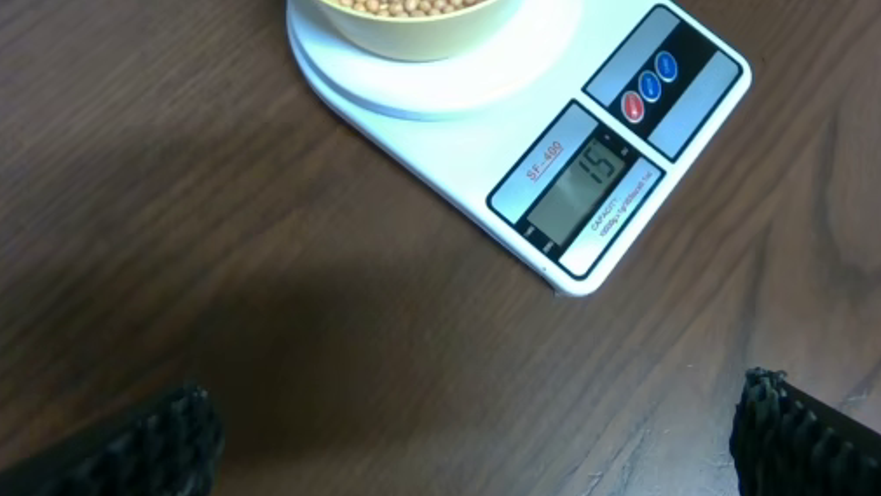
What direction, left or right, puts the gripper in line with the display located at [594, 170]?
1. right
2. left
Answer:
1. right
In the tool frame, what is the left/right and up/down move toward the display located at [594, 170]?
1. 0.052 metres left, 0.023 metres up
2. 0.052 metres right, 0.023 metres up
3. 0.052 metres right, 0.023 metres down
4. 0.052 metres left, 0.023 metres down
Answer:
3. 0.052 metres right, 0.023 metres down
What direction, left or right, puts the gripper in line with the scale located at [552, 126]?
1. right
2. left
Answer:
1. right
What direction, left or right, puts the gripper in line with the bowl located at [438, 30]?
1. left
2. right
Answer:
1. left
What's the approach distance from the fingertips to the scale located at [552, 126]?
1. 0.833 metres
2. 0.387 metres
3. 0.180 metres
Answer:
3. 0.180 metres
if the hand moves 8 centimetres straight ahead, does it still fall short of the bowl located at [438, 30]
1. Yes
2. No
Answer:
1. Yes
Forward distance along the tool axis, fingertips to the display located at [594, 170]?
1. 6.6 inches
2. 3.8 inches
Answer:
1. 6.6 inches
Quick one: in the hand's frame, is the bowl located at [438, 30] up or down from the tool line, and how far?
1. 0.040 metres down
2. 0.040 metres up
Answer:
2. 0.040 metres up
